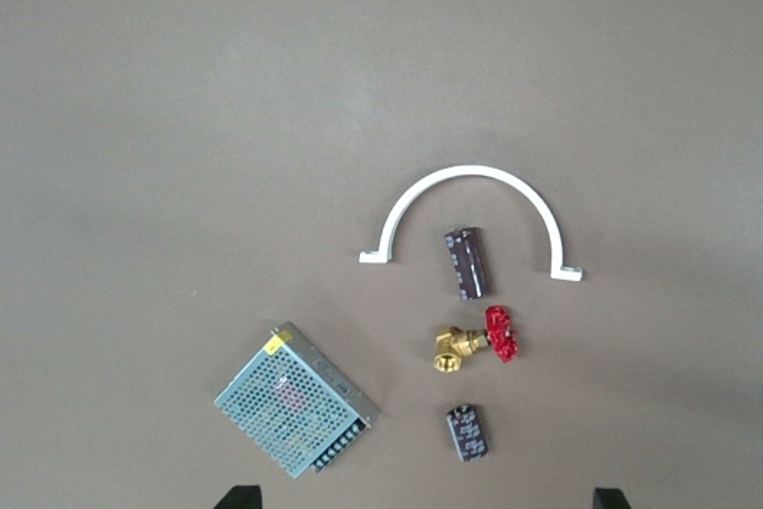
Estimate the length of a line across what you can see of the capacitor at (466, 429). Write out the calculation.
Actual size ≈ 5.3 cm
Endpoints: (459, 405), (475, 459)
Size in the image = √((475 − 459)² + (459 − 405)²) = 56 px
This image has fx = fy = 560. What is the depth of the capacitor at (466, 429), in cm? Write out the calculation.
Distance = focal length × actual size ÷ size in the image = 560 × 5.3 ÷ 56 = 53.0 cm
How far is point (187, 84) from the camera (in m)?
0.514
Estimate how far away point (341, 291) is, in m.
0.540
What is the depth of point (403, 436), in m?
0.565
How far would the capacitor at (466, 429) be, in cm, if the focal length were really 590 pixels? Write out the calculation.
Distance = focal length × actual size ÷ size in the image = 590 × 5.3 ÷ 56 = 55.8 cm
